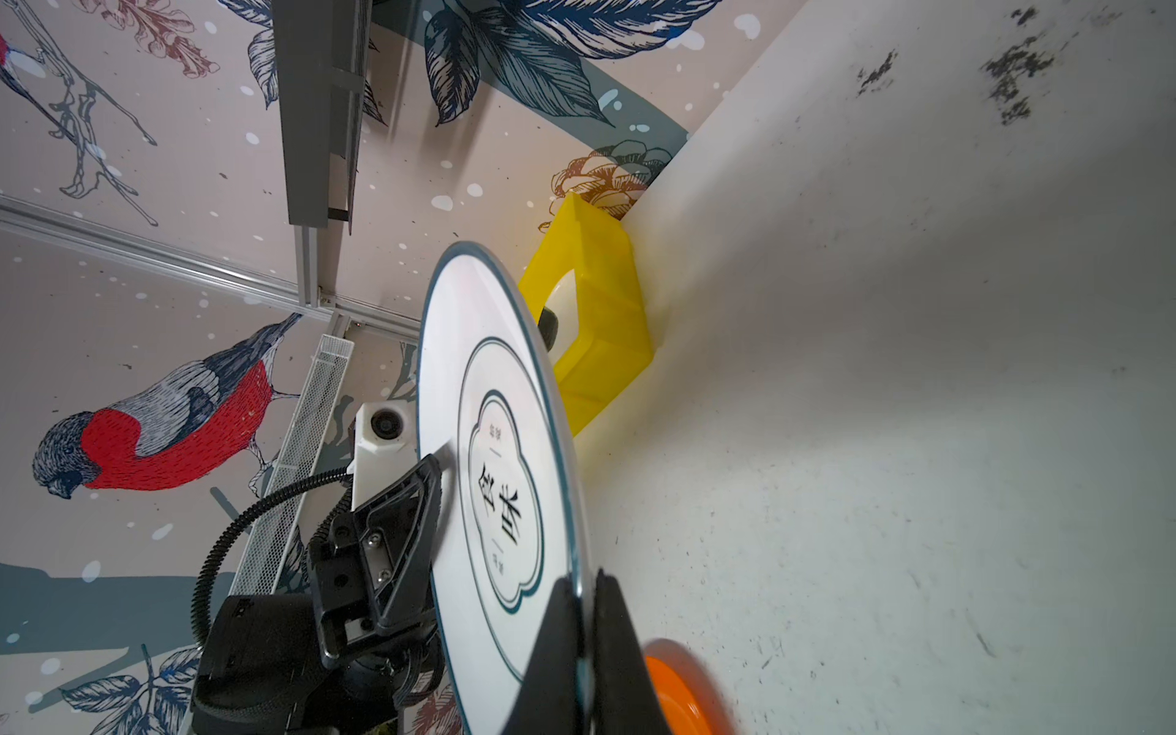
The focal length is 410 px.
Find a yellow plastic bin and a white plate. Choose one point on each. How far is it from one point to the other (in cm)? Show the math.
Yellow plastic bin: pixel (585, 248), depth ≈ 46.2 cm
White plate: pixel (492, 422), depth ≈ 15.4 cm
Offset in the image plane ≈ 14.3 cm
Depth offset = 46.2 - 15.4 = 30.8 cm
Total distance = √(offset in the image plane² + depth offset²) = √(14.3² + 30.8²) = 34.0 cm
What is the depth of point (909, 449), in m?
0.227
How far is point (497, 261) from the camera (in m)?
0.121
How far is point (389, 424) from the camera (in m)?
0.292
